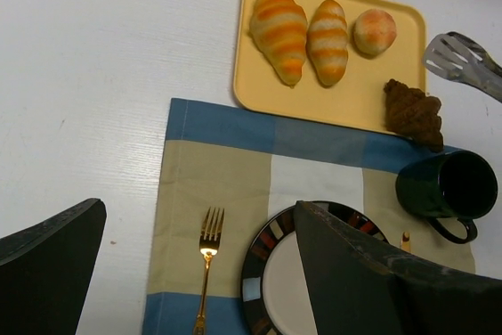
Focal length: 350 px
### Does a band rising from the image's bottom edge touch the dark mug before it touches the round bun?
yes

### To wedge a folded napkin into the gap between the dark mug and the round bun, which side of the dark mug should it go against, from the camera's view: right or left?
left

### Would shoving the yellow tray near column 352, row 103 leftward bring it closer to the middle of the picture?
yes

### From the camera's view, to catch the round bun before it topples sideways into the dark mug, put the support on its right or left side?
right

